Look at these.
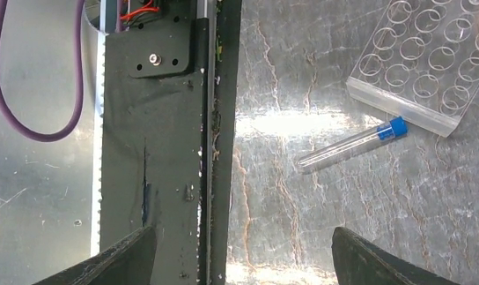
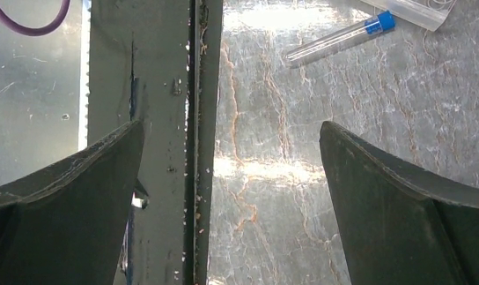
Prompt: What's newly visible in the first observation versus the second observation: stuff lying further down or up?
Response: up

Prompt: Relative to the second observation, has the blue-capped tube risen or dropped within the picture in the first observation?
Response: dropped

